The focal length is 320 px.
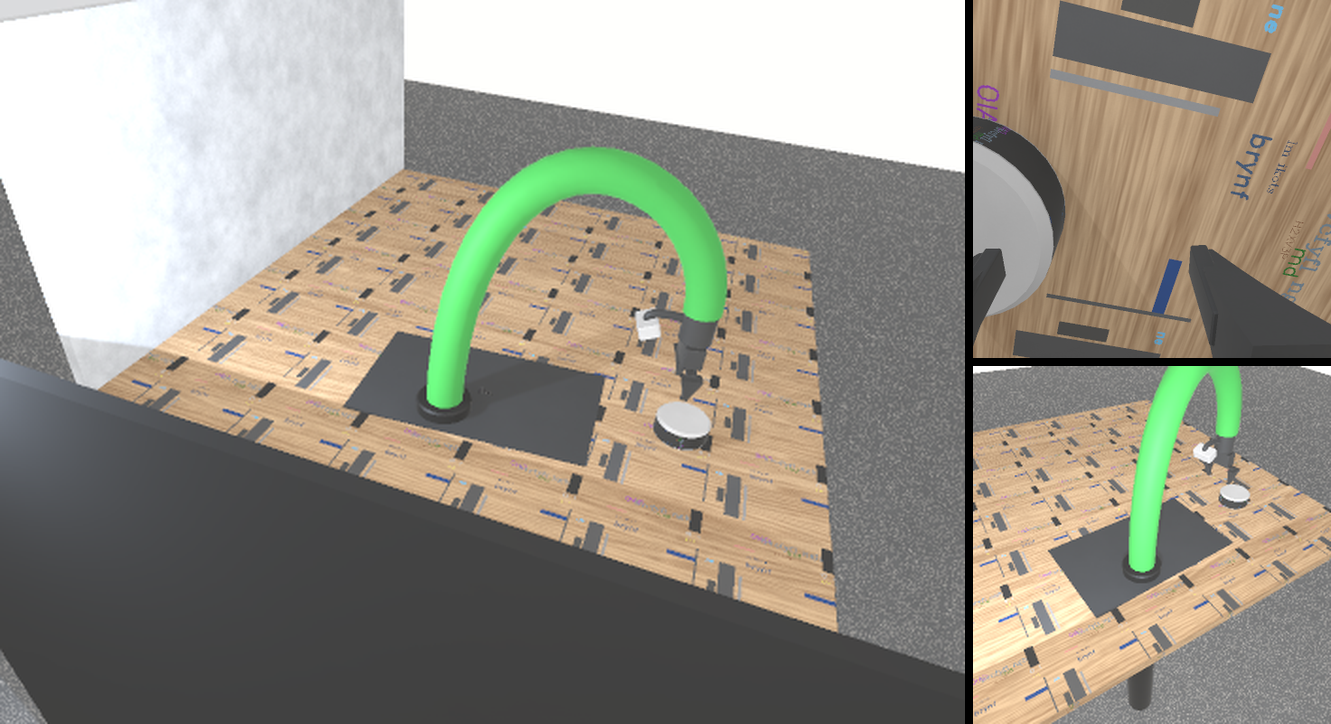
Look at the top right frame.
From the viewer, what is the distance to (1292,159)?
0.503 ft

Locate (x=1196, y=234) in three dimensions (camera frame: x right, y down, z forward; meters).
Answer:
(0.022, 0.028, 0.166)

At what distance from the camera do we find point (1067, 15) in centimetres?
12.3

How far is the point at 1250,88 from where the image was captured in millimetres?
139

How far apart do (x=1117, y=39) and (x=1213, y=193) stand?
0.268ft

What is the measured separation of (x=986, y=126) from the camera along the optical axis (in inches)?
4.92

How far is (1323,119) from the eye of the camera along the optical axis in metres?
0.147

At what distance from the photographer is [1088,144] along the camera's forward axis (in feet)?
0.471

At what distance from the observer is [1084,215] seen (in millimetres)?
158

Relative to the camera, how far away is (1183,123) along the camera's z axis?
143 mm

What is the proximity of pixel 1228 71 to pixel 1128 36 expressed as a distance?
43mm

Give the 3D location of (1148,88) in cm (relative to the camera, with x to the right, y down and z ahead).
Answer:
(-0.2, -3.8, 13.6)

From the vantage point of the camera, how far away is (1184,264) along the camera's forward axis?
0.173 meters

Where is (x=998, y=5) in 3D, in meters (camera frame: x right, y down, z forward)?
(-0.059, -0.067, 0.120)

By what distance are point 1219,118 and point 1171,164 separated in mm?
29
